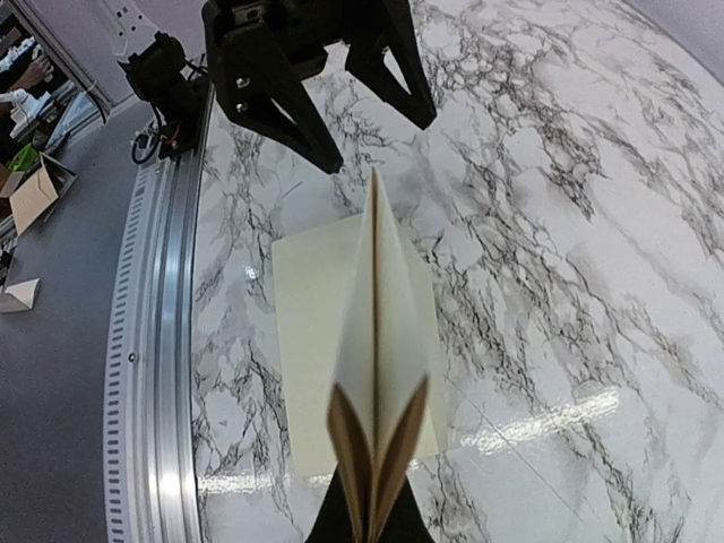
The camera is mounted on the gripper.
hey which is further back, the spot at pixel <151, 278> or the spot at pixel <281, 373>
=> The farther one is the spot at pixel <151, 278>.
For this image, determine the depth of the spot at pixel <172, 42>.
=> Its depth is about 439 mm.
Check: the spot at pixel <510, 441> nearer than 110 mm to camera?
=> No.
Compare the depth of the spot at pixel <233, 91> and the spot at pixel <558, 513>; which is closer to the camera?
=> Looks like the spot at pixel <233, 91>.
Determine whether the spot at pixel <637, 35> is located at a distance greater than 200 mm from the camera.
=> Yes.
